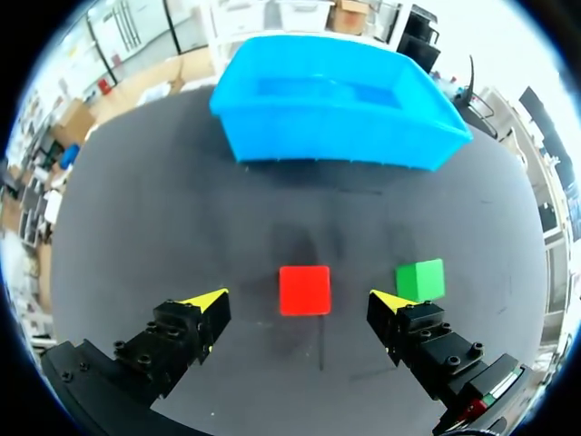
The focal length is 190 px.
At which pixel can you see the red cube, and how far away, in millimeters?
(304, 291), 108 millimeters

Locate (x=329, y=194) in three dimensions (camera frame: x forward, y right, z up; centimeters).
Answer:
(16.0, 2.7, 2.3)

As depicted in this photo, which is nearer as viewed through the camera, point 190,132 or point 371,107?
point 371,107

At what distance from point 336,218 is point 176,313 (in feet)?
0.427

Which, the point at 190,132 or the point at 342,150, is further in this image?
the point at 190,132

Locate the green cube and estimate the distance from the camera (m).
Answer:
[419, 279], 0.114 m

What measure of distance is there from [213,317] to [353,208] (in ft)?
0.434

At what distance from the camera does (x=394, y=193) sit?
0.544ft

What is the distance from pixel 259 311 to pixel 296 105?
0.473 ft

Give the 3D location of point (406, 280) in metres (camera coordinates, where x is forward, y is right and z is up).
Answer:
(0.127, 0.084, -0.045)

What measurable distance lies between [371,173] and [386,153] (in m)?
0.025

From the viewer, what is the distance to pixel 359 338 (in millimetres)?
125

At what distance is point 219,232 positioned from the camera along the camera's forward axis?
0.474 ft

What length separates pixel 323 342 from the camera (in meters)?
0.123

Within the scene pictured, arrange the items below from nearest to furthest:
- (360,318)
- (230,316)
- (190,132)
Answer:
(230,316) < (360,318) < (190,132)

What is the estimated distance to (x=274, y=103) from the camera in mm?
104

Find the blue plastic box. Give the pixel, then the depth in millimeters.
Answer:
(335,113), 116 millimeters

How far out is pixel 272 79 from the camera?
0.208m

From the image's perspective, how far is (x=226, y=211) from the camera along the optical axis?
0.494ft

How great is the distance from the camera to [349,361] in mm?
118
